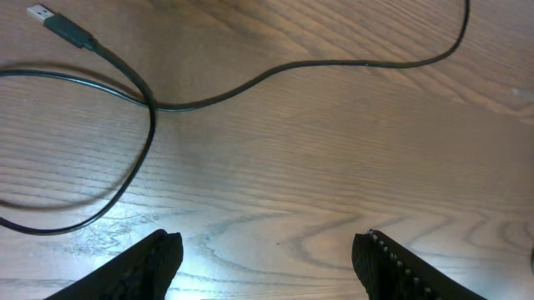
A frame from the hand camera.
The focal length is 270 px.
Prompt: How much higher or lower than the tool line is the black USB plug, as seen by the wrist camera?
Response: Up 6.6 centimeters.

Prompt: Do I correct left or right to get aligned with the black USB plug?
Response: Left.

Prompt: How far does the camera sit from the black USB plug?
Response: 21.2 centimeters.

